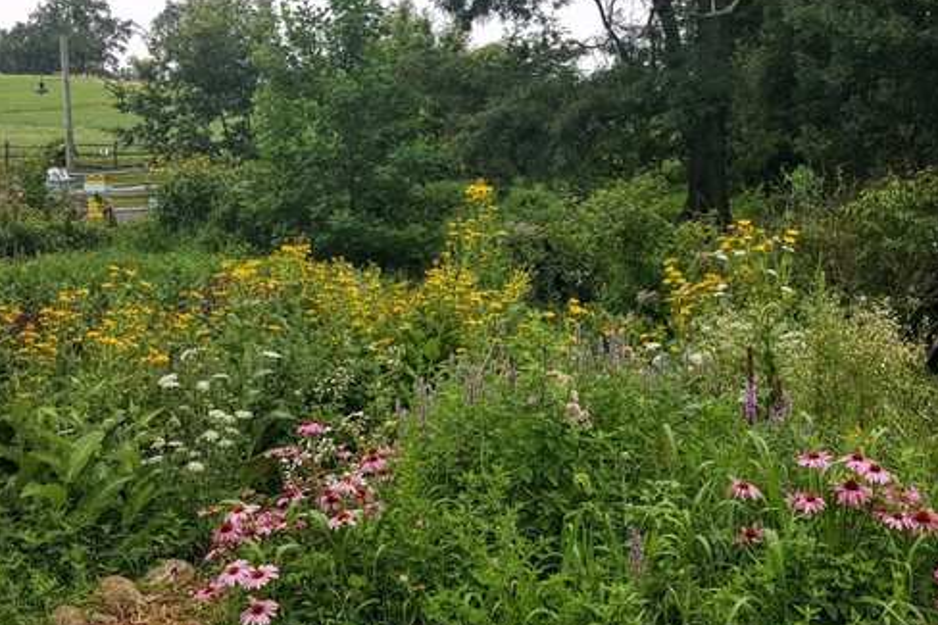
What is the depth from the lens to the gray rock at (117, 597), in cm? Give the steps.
Edge pixels: (97, 595), (143, 595)
True size parallel to the image plane ≈ 16.5 cm
Size in pixels = 143 − 97 = 46 px
Focal length ≈ 1020 px
Distance from the camera = focal length × true size / size in pixels = 1020 × 16.5 / 46 = 365.9 cm
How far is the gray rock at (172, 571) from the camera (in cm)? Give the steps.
Edge pixels: (144, 578), (195, 569)
True size parallel to the image plane ≈ 19.5 cm
Size in pixels = √((195 − 144)² + (578 − 569)²) = 52 px
Distance from the camera = focal length × true size / size in pixels = 1020 × 19.5 / 52 = 382.5 cm
